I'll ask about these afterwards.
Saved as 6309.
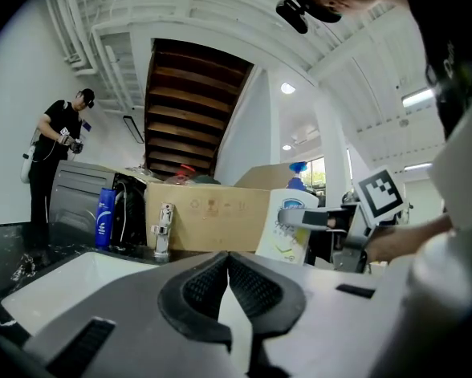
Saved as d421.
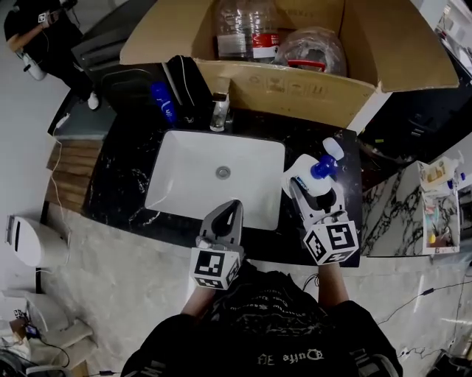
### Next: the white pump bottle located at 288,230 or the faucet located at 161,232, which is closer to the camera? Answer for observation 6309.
The white pump bottle.

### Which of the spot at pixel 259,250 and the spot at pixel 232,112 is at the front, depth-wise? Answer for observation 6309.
The spot at pixel 259,250.

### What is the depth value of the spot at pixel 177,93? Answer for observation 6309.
Roughly 131cm.

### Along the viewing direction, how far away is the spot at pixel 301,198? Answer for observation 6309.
Roughly 20cm.

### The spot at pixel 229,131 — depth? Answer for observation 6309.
Roughly 217cm.

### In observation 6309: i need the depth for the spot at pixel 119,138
Roughly 212cm.

